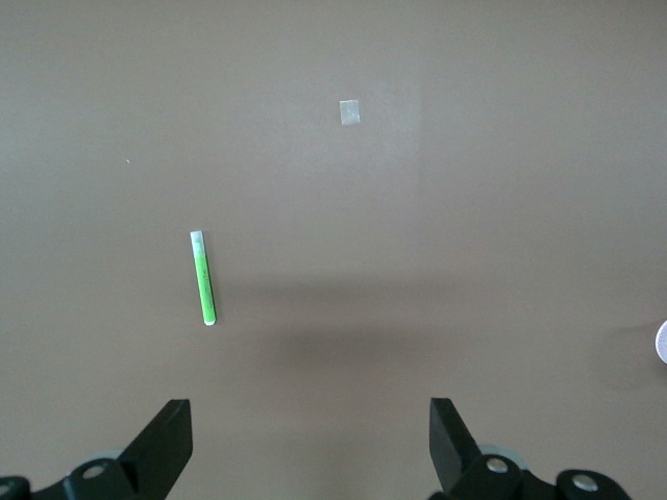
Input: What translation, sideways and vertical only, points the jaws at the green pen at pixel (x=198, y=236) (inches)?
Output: Left by 7.0 inches, up by 2.1 inches.
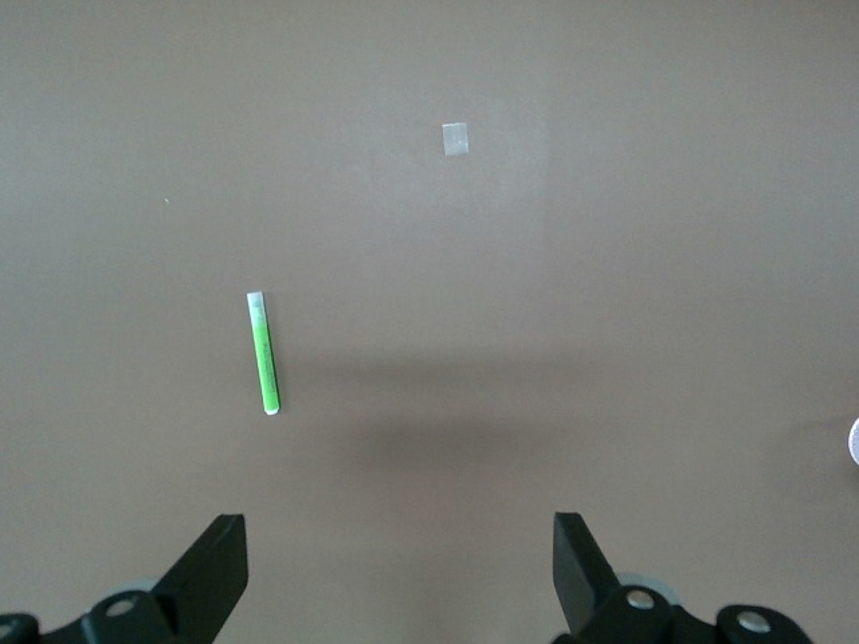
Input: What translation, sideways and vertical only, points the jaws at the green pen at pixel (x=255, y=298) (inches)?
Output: Left by 6.9 inches, up by 2.3 inches.
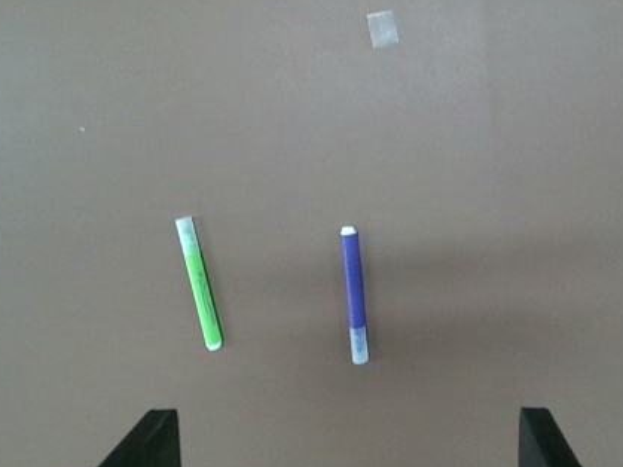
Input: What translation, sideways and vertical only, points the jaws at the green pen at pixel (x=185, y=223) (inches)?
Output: Left by 7.2 inches, up by 0.4 inches.
